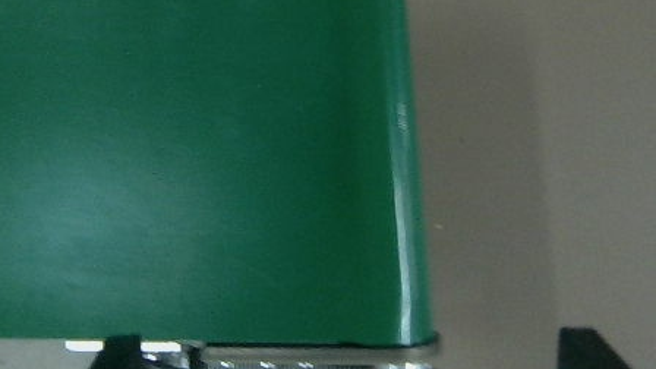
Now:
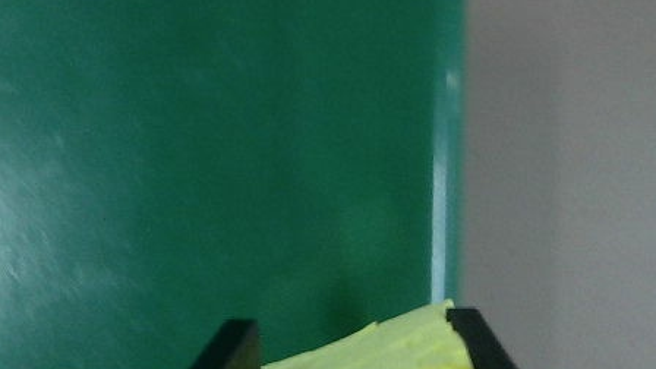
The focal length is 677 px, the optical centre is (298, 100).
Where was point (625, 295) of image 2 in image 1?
out of view
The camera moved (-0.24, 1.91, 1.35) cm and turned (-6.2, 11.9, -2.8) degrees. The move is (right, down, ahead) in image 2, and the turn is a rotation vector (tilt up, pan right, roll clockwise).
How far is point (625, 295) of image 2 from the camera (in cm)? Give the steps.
Same point in image 1: out of view, so can't triangulate
Depth by eye: about 28.6 cm
